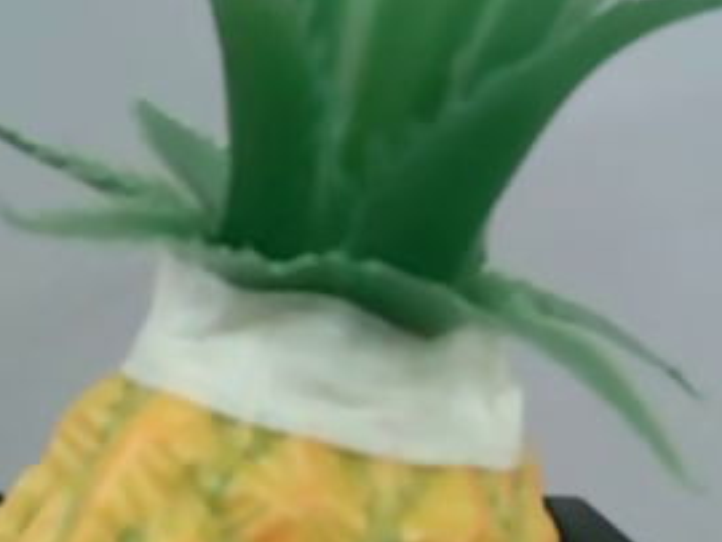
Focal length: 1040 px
Find the depth of pixel column 528, row 196. Measure in millimetres. Reply in plain English. Pixel column 528, row 196 lies at roughly 233mm from the camera.
Which one's further back, pixel column 594, row 463 or pixel column 367, row 465? Reply in plain English. For pixel column 594, row 463 versus pixel column 367, row 465, the deeper object is pixel column 594, row 463.
Pixel column 463, row 516 nearer to the lens than pixel column 541, row 174? True or false? True.
Who's farther from the camera here, pixel column 544, row 281 or pixel column 188, row 476? Reply in plain English. When pixel column 544, row 281 and pixel column 188, row 476 are compared by camera distance, the farther is pixel column 544, row 281.
Find the real distance, not the image one, between pixel column 463, row 516 and pixel column 594, row 463. Measure in millimetres. Reply in plain English. Taking depth into account, pixel column 463, row 516 and pixel column 594, row 463 are 191mm apart.
In three-dimensional space, how far apart are pixel column 367, row 465 and pixel column 528, row 196? Measure in millimetres. Reply in plain English. Going straight from pixel column 367, row 465 to pixel column 528, row 196 covers 153mm.
